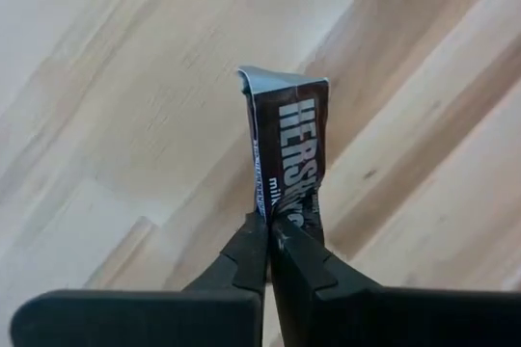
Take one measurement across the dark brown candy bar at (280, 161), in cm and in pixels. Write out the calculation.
Real span ≈ 4.3 cm
Edge pixels: (278, 217), (284, 74)
Span in pixels = sqrt((284 - 278)^2 + (217 - 74)^2) = 143 px
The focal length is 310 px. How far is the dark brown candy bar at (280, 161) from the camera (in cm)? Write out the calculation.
Depth = focal length * real span / span in pixels = 310 * 4.3 / 143 = 9.3 cm
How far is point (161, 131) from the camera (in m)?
0.144
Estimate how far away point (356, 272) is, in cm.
6.7
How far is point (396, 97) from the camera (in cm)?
14.9
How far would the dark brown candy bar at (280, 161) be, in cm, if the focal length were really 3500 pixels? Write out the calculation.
Depth = focal length * real span / span in pixels = 3500 * 4.3 / 143 = 105.2 cm
